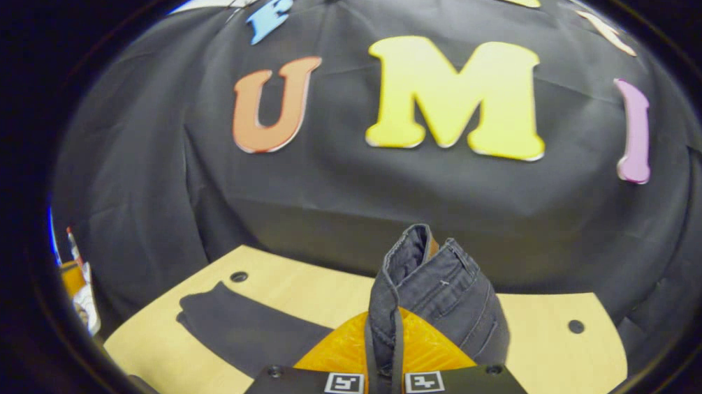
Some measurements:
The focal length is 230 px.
Tell me the distance from the viewpoint to pixel <500, 180>. No need to be exact. -> 378 mm.
Distance of the legs @ <241, 326> relative to pixel <205, 283>? No need to be exact. -> 238 mm.
How far does pixel <428, 137> lie from the point of view of this shot? No need to be exact. -> 426 mm.
I want to know how far pixel <328, 165> is from pixel <452, 165>. No need to be exact. -> 274 mm.
Depth of pixel <205, 283> from the viewer? No need to be exact. -> 491 mm.
Please report the distance between the lens and the legs @ <241, 326>. No need to be exact. -> 348 mm.
What's the distance between pixel <500, 180> and pixel <372, 137>? No need to be exact. -> 290 mm.
